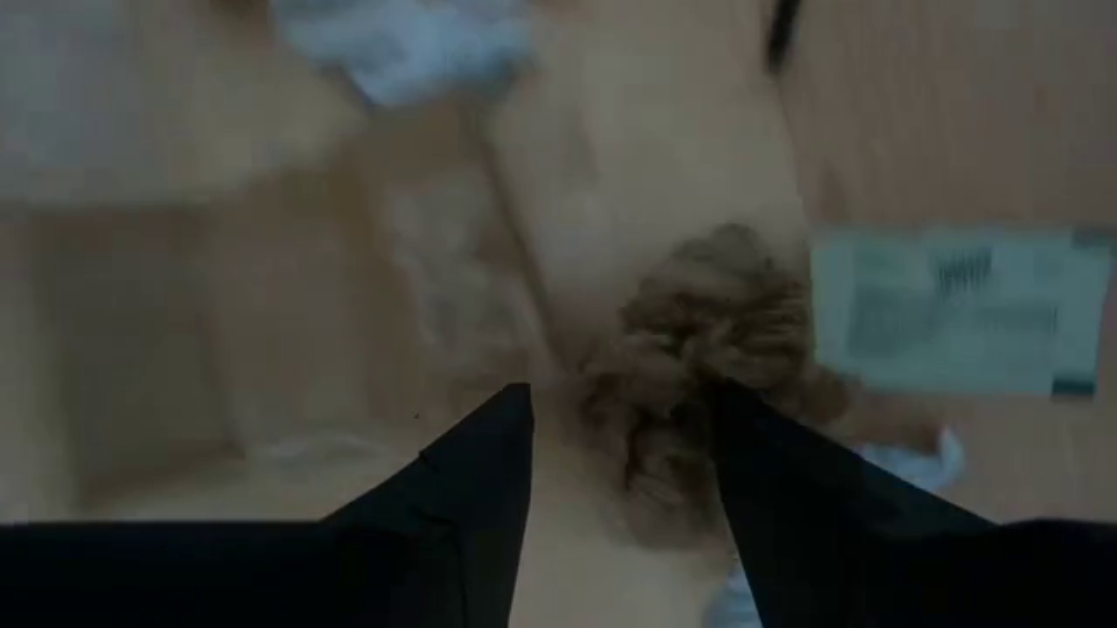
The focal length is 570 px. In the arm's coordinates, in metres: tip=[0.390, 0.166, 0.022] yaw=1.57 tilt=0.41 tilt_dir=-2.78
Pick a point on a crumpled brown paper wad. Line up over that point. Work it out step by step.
Crumpled brown paper wad: at (700, 377)
Spot straight below the gripper: (620, 403)
Error right in the image ≈ 0.016 m
Error up in the image ≈ 0.006 m
Image right, in the arm's axes = (cos(yaw), sin(yaw)) = (cos(1.57), sin(1.57)) = (0.001, 1.000)
Image up, in the arm's axes = (-sin(yaw), cos(yaw)) = (-1.000, 0.001)
Move = error right * image right + error up * image up = 0.016 * (0.001, 1.000) + 0.006 * (-1.000, 0.001) = (-0.006, 0.016) m
New position = tip + move = (0.390, 0.166) + (-0.006, 0.016) = (0.384, 0.182) m
Distance to move = sqrt((-0.006)^2 + 0.016^2) = 0.017 m
Lined up to begin with (within 0.02 m)? 0.017 < 0.02, so yes
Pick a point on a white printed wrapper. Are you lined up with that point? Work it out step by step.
White printed wrapper: at (960, 314)
Spot straight below the gripper: (620, 403)
Error right in the image ≈ 0.070 m
Error up in the image ≈ 0.019 m
Image right, in the arm's axes = (cos(yaw), sin(yaw)) = (cos(1.57), sin(1.57)) = (0.001, 1.000)
Image up, in the arm's axes = (-sin(yaw), cos(yaw)) = (-1.000, 0.001)
Move = error right * image right + error up * image up = 0.070 * (0.001, 1.000) + 0.019 * (-1.000, 0.001) = (-0.019, 0.070) m
New position = tip + move = (0.390, 0.166) + (-0.019, 0.070) = (0.371, 0.236) m
Distance to move = sqrt((-0.019)^2 + 0.070^2) = 0.073 m
Lined up (within 0.02 m)? 0.073 >= 0.02, so no
